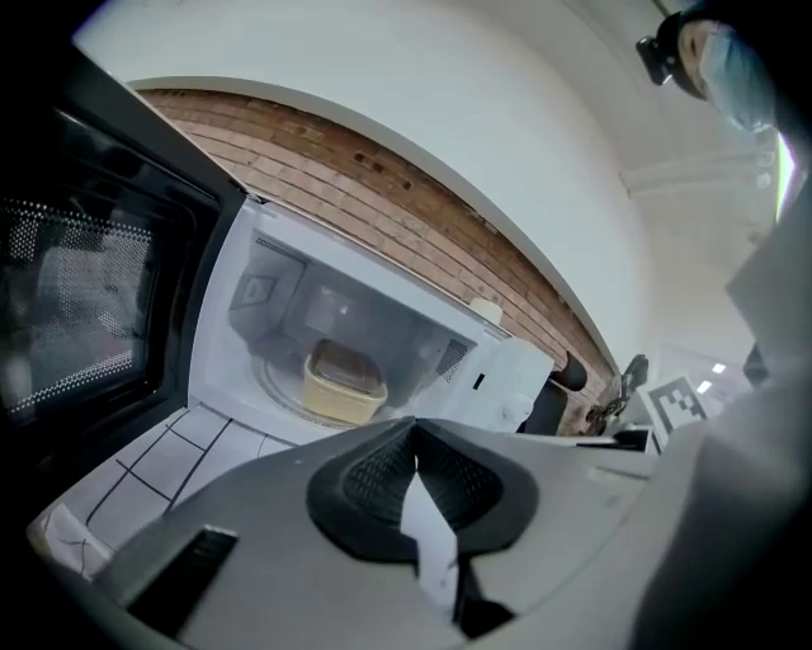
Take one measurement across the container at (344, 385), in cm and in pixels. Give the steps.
Actual size ≈ 10.9 cm
Edge pixels: (303, 368), (384, 403)
Size in pixels = √((384 - 303)² + (403 - 368)²) = 88 px
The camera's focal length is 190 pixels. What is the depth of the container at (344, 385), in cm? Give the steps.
Distance = focal length × actual size / size in pixels = 190 × 10.9 / 88 = 23.5 cm
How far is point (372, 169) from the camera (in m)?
0.54
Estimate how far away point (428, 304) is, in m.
0.20
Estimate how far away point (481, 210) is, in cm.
60.9
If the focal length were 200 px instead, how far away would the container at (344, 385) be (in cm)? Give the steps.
Distance = focal length × actual size / size in pixels = 200 × 10.9 / 88 = 24.8 cm
